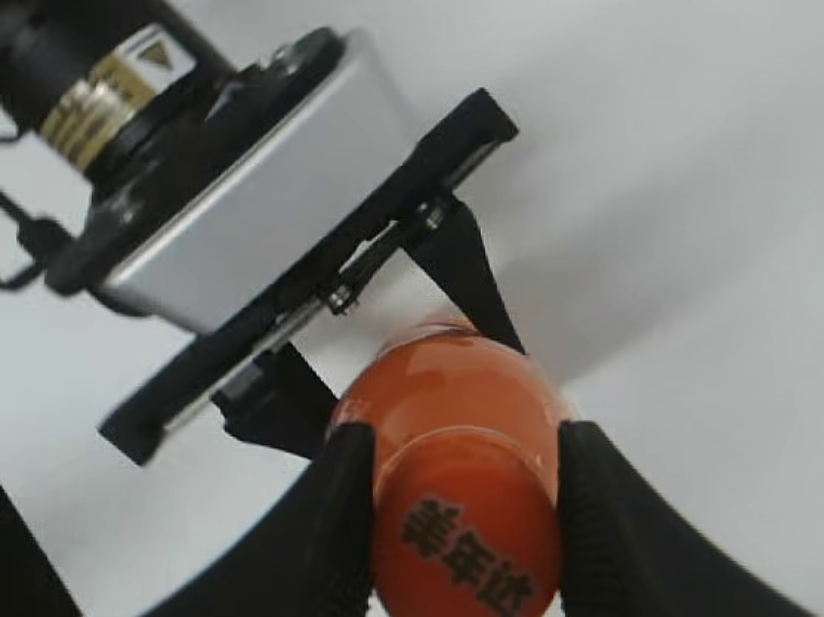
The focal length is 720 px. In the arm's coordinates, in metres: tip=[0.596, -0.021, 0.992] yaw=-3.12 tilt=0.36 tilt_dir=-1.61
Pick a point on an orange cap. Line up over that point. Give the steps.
Orange cap: at (468, 546)
Where the gripper would land: (469, 480)
Error right in the image ≈ 0.000 m
Error up in the image ≈ -0.005 m
Image right, in the arm's axes = (cos(yaw), sin(yaw)) = (cos(-3.12), sin(-3.12)) = (-1.000, -0.022)
Image up, in the arm's axes = (-sin(yaw), cos(yaw)) = (0.022, -1.000)
Move = error right · image right + error up · image up = 0.000 · (-1.000, -0.022) + (-0.005) · (0.022, -1.000) = (0.000, 0.005) m
Goal = tip + move = (0.596, -0.021) + (0.000, 0.005) = (0.596, -0.016) m
Distance to move = √(0.000² + 0.005²) = 0.005 m
Lined up to begin with (within 0.02 m)? 0.005 < 0.02, so yes
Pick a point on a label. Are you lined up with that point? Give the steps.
Label: at (150, 62)
Where the gripper would land: (469, 480)
Error right in the image ≈ -0.080 m
Error up in the image ≈ 0.091 m
Image right, in the arm's axes = (cos(yaw), sin(yaw)) = (cos(-3.12), sin(-3.12)) = (-1.000, -0.022)
Image up, in the arm's axes = (-sin(yaw), cos(yaw)) = (0.022, -1.000)
Move = error right · image right + error up · image up = -0.080 · (-1.000, -0.022) + 0.091 · (0.022, -1.000) = (0.082, -0.089) m
Goal = tip + move = (0.596, -0.021) + (0.082, -0.089) = (0.678, -0.110) m
Distance to move = √(0.082² + (-0.089)²) = 0.121 m
Lined up (within 0.02 m)? 0.121 ≥ 0.02, so no
